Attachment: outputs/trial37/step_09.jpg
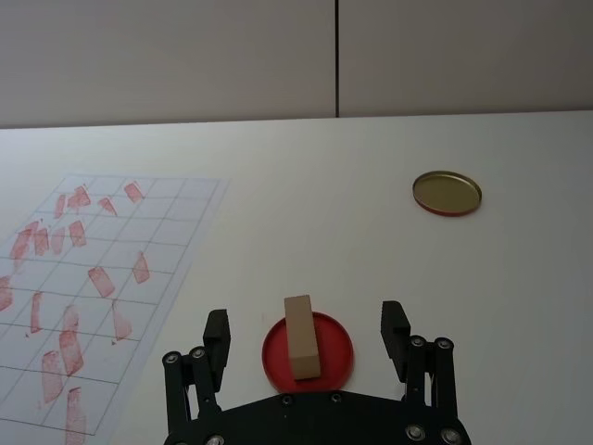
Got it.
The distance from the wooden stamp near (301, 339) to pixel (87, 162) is 37.3 centimeters.
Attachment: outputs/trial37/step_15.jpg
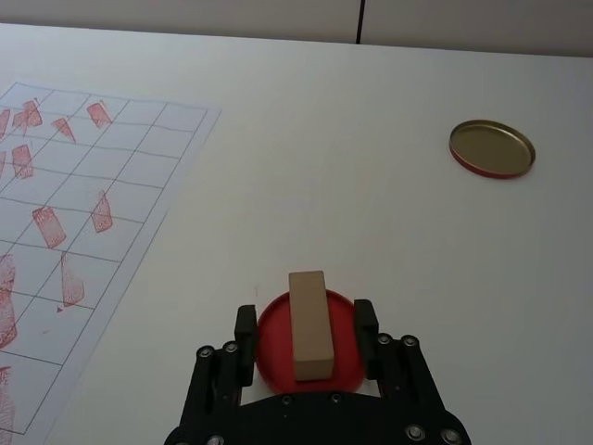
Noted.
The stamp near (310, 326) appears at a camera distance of 17.3 centimeters.
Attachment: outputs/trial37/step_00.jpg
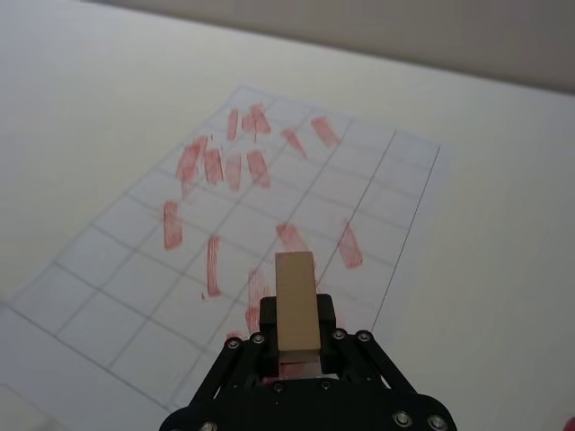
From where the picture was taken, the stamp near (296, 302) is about 16.1 centimeters away.
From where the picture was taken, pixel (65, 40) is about 40.3 centimeters away.
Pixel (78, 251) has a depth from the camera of 23.3 centimeters.
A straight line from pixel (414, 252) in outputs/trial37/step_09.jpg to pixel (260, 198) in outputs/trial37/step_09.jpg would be 16.5 centimeters long.
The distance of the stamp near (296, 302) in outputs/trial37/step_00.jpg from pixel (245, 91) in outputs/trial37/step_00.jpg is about 24.5 centimeters.
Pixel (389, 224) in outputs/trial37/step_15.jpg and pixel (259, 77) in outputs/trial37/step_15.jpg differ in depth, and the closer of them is pixel (389, 224) in outputs/trial37/step_15.jpg.
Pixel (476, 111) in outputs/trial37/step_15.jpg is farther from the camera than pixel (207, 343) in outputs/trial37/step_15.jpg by 12.3 centimeters.
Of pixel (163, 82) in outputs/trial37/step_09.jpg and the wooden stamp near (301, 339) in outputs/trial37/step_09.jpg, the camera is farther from pixel (163, 82) in outputs/trial37/step_09.jpg.
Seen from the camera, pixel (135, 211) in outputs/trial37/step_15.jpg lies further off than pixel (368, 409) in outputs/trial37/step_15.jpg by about 15.4 centimeters.
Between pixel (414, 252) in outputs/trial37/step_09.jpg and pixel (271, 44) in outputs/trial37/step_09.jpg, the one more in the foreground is pixel (414, 252) in outputs/trial37/step_09.jpg.
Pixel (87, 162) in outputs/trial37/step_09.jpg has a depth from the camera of 45.1 centimeters.
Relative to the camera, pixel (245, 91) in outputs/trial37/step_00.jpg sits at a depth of 34.2 centimeters.
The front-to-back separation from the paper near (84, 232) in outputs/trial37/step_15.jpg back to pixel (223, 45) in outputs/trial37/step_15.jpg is 13.8 centimeters.
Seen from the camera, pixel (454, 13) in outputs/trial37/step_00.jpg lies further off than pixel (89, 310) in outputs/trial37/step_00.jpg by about 12.8 centimeters.
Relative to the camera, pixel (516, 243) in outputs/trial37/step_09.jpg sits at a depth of 32.3 centimeters.
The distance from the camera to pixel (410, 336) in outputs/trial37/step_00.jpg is 20.2 centimeters.
